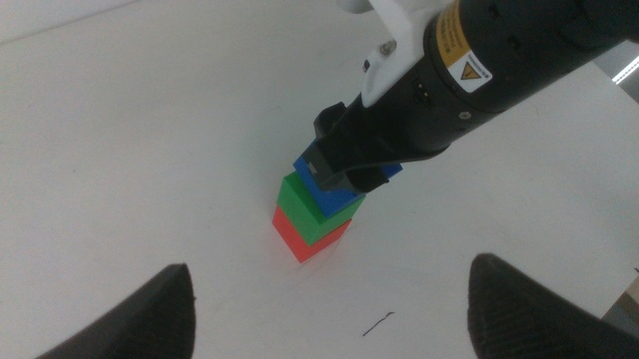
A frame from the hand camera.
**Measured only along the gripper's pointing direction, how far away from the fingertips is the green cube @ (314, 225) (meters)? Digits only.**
0.221

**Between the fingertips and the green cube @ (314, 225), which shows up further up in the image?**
the green cube @ (314, 225)

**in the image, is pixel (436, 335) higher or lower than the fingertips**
lower

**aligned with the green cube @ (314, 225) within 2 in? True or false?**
false

